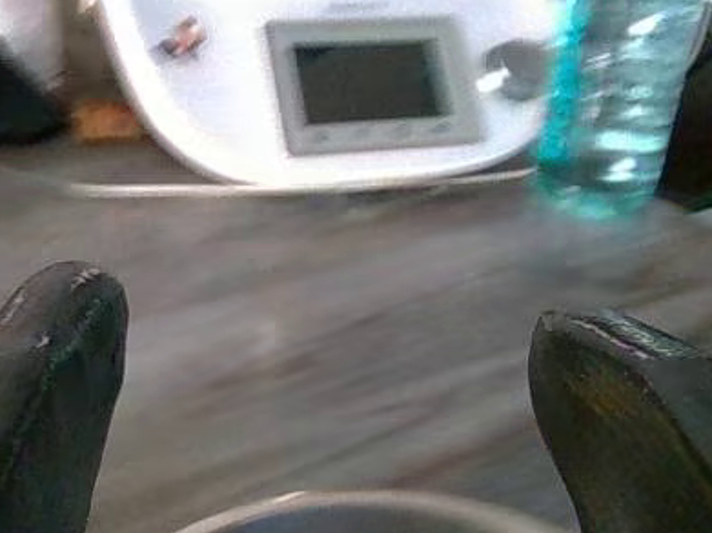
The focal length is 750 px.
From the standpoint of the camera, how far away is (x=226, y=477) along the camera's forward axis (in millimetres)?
232

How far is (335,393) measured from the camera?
0.900 feet

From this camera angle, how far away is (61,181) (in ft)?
1.47

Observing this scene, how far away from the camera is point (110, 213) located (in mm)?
411

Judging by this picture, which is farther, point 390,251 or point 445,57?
point 445,57

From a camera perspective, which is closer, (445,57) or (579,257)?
(579,257)

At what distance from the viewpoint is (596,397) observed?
0.09 m

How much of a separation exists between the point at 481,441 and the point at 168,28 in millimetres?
280

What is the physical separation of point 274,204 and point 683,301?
0.22 m

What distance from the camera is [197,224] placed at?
401 mm

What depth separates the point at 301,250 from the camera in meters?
0.38

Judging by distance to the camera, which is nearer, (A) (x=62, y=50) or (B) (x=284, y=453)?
(B) (x=284, y=453)

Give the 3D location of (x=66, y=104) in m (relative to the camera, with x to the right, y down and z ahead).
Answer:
(-0.210, -0.118, 0.514)

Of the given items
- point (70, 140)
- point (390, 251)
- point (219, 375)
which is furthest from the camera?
point (70, 140)

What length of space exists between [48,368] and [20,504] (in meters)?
0.01

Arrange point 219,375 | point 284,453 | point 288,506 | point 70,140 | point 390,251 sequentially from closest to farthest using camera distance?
point 288,506, point 284,453, point 219,375, point 390,251, point 70,140

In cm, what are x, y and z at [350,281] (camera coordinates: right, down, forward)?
(-0.3, 0.7, 35.3)

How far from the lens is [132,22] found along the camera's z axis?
392mm

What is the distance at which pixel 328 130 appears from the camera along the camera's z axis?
0.41m

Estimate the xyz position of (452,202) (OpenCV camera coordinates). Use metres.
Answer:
(0.055, -0.038, 0.439)

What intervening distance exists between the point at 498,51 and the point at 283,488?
0.32 m
